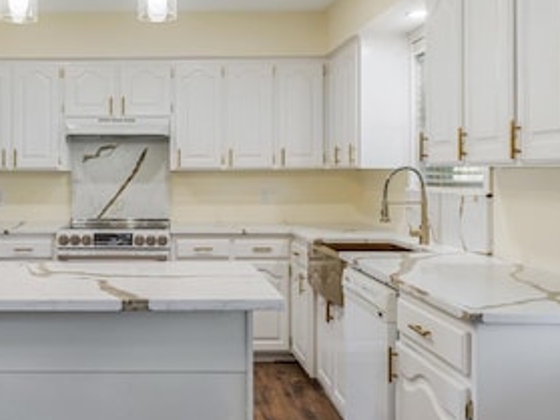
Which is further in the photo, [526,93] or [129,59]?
[129,59]

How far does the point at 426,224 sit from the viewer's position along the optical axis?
3.70m

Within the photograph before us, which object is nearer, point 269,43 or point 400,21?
point 400,21

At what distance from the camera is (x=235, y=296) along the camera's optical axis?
1.86m

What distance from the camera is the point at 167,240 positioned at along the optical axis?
435 centimetres

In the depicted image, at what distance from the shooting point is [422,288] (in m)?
2.31

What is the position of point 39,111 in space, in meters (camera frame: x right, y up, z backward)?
(-1.84, 0.75, -4.45)

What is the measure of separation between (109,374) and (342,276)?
155 centimetres

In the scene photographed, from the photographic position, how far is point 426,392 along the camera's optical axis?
232cm

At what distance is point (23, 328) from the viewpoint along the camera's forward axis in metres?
1.82

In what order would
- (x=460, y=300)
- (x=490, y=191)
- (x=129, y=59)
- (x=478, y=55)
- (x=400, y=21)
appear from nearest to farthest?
1. (x=460, y=300)
2. (x=478, y=55)
3. (x=490, y=191)
4. (x=400, y=21)
5. (x=129, y=59)

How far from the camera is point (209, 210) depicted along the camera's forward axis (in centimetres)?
504

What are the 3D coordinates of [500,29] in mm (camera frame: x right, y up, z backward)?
(775, 663, -2431)

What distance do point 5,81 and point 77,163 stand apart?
2.82 ft

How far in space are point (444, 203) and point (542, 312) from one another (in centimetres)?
166

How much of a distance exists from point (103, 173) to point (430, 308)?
10.7ft

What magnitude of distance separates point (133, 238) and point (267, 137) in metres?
1.31

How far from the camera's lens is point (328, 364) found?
12.5 ft

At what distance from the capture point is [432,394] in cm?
227

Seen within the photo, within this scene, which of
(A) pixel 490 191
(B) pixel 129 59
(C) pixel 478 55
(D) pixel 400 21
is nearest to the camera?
(C) pixel 478 55

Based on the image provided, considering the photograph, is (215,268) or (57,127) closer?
(215,268)

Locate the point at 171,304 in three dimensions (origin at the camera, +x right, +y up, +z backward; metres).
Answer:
(-0.31, -0.27, -1.75)

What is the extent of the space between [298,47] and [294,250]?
1.60 meters
